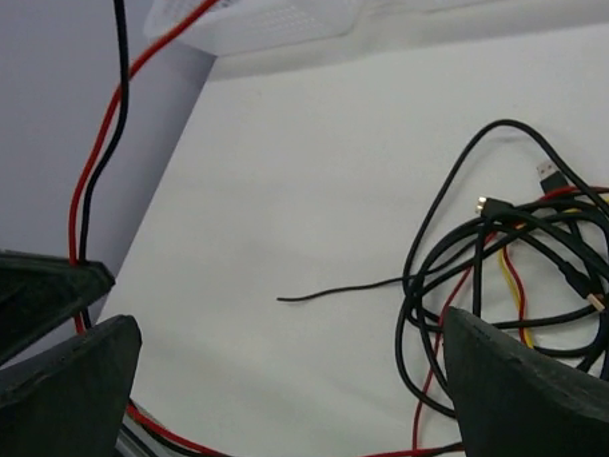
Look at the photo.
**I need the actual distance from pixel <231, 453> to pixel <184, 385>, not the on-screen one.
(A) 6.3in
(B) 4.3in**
(B) 4.3in

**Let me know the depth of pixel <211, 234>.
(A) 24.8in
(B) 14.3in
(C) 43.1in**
(A) 24.8in

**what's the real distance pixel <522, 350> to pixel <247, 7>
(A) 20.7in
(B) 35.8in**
(A) 20.7in

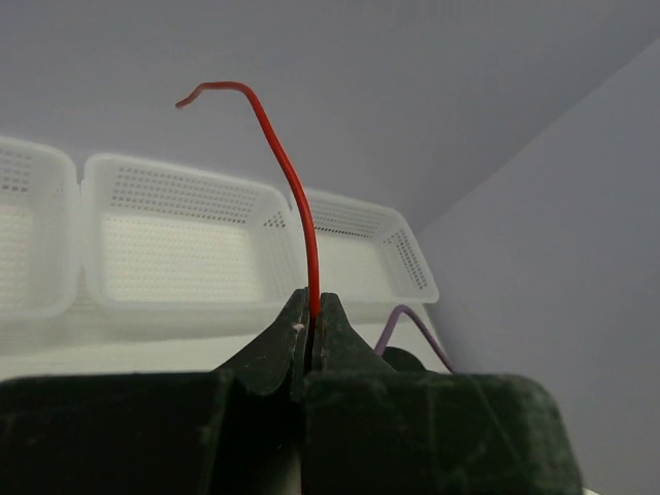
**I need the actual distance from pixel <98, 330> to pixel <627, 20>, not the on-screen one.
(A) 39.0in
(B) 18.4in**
(A) 39.0in

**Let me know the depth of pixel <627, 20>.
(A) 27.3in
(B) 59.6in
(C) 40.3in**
(A) 27.3in

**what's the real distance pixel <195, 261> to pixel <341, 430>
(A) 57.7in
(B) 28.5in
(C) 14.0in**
(B) 28.5in

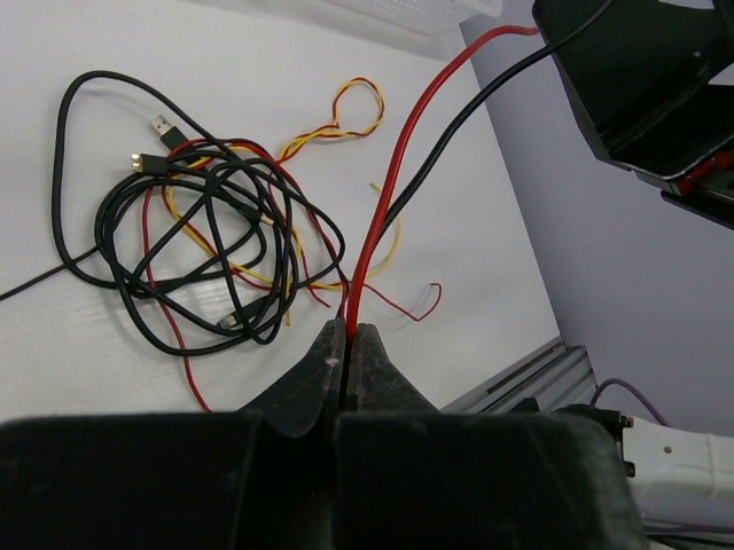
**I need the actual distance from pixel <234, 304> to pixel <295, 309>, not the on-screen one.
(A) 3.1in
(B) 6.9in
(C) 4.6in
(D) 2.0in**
(A) 3.1in

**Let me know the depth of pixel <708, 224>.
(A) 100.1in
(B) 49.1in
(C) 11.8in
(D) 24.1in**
(D) 24.1in

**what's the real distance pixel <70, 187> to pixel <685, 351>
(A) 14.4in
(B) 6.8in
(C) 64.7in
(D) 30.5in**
(D) 30.5in

